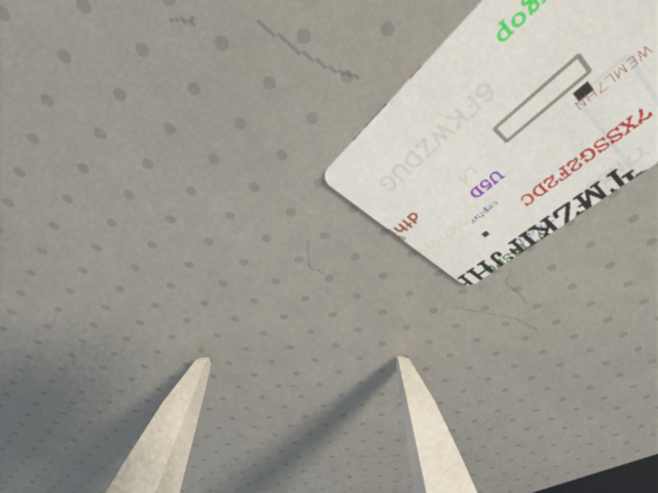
* **camera range to the card (centimetres):** 7.9
* **the card left-right offset from the fingertips (centimetres; count right as positive):** 4.6
* **required lateral move for the spot at [116, 443]:** left
* **forward distance from fingertips along the gripper's axis to the spot at [380, 478] (centimetres):** 0.6
